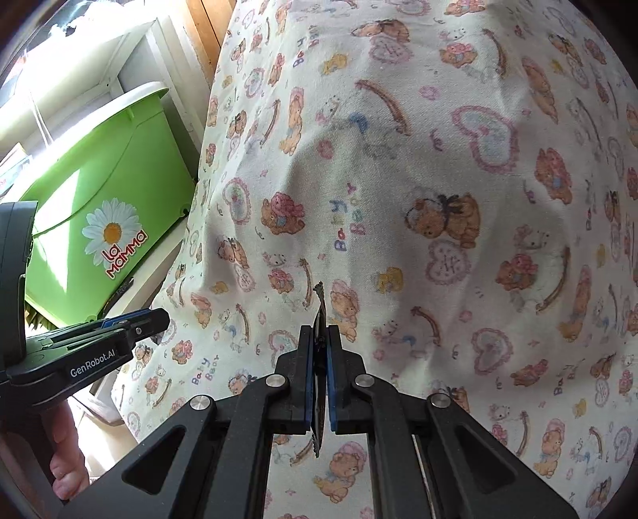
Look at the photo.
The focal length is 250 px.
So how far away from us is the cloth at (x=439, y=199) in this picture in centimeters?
roughly 10.0 centimetres
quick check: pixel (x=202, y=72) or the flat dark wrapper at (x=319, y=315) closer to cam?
the flat dark wrapper at (x=319, y=315)
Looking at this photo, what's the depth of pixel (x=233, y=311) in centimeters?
roughly 23.4 centimetres
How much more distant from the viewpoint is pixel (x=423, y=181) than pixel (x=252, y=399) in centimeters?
roughly 3.8 centimetres
